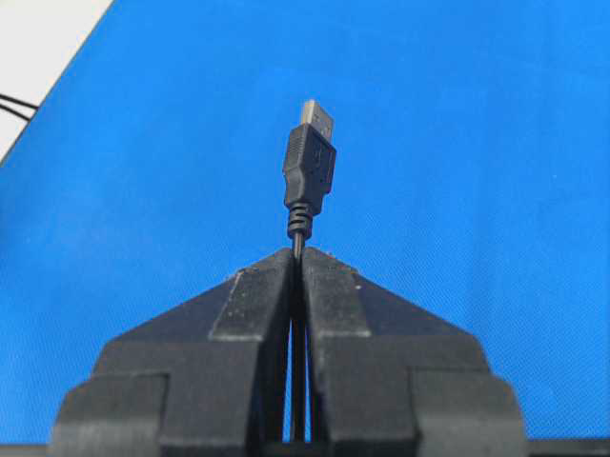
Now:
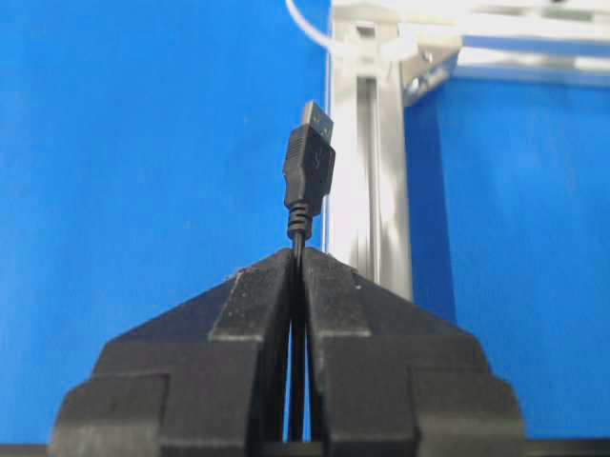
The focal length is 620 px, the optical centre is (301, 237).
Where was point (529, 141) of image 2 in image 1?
out of view
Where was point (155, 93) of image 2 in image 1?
[471, 138]
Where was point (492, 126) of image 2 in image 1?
out of view
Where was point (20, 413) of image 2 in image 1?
hidden
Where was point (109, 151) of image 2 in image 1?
[432, 184]
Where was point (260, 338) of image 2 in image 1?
on the gripper
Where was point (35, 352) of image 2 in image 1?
hidden
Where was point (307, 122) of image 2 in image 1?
moved
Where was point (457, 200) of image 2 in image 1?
out of view
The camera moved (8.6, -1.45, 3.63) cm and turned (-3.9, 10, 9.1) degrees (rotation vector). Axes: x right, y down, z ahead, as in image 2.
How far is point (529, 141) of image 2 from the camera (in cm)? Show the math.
Same point in image 1: out of view, so can't triangulate
Depth by eye ~ 27.7 cm
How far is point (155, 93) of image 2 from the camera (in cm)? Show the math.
Same point in image 1: (471, 138)
Lens distortion: small
Corrected for the turn = (471, 138) rotated by (3.9, -10, -9.1) degrees = (340, 81)
Parallax in x = 340 - 155 = 185 px
Pixels from centre = 340 - 301 = 39 px
Depth = (focal length * move right - pixels from centre * move ahead) / parallax = (620 * 8.6 - 39 * 3.63) / 185 = (5332 - 141.57) / 185 = 5190.43 / 185 = 28.1 cm
